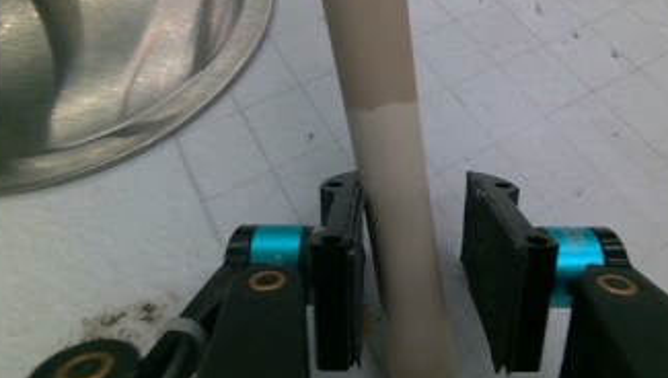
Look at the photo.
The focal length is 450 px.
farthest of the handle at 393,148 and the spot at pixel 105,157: spot at pixel 105,157
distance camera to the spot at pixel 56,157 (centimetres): 13
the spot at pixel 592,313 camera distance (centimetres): 6
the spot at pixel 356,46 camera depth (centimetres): 8
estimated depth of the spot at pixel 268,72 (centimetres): 14
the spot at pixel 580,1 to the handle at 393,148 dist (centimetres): 13
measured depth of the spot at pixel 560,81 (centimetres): 14
